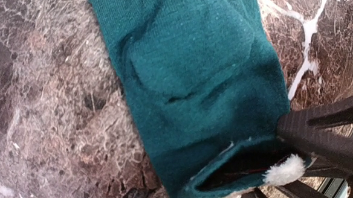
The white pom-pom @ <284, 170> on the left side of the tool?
no
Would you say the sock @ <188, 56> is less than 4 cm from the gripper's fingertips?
no
